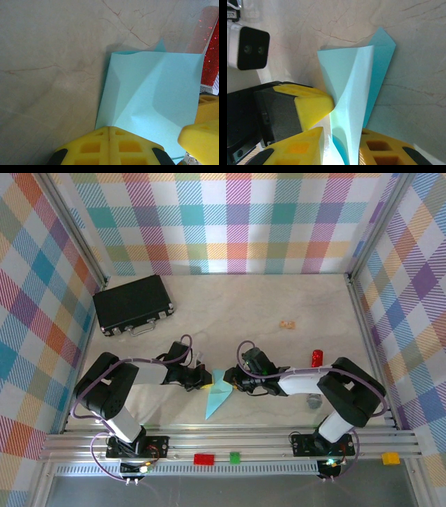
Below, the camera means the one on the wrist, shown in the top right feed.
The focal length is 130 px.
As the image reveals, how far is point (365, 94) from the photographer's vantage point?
104mm

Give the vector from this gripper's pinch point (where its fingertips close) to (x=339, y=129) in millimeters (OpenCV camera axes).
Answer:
(3, 15, 52)

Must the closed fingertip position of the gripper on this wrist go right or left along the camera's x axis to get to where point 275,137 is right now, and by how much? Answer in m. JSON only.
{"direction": "left", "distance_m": 0.061}

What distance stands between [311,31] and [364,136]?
0.369 feet

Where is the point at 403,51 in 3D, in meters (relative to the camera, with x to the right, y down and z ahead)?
(0.038, -0.018, 0.074)

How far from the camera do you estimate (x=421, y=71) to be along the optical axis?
70 millimetres

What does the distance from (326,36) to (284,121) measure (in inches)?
3.50

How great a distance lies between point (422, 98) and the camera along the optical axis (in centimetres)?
7.4

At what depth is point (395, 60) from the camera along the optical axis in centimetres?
7.9

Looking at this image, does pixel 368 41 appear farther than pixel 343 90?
No

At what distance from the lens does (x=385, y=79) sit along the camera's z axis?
0.09 metres

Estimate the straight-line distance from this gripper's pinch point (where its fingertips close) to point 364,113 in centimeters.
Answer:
3.0

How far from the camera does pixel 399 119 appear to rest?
89 mm

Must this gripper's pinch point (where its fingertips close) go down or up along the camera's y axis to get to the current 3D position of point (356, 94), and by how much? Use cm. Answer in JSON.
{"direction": "up", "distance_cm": 2.6}

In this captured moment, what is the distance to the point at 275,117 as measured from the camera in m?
0.13

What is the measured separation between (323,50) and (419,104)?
0.09m

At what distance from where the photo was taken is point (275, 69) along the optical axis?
28.4 centimetres

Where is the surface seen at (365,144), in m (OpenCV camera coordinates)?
(0.015, 0.030, 0.066)

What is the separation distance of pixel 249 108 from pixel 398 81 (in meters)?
0.14

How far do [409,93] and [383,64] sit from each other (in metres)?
0.02

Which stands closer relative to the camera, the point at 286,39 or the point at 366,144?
the point at 366,144

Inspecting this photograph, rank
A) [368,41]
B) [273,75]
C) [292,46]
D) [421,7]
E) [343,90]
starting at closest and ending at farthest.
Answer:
[421,7] < [368,41] < [343,90] < [292,46] < [273,75]

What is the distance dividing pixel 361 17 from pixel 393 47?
0.03 metres

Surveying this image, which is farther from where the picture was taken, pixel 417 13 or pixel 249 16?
pixel 249 16

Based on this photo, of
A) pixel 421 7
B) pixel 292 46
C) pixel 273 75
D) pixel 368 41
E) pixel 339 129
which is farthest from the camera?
pixel 273 75

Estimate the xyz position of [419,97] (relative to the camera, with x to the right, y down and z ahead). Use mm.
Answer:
(47, 8, 75)

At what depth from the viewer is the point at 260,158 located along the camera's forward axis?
2.25 inches
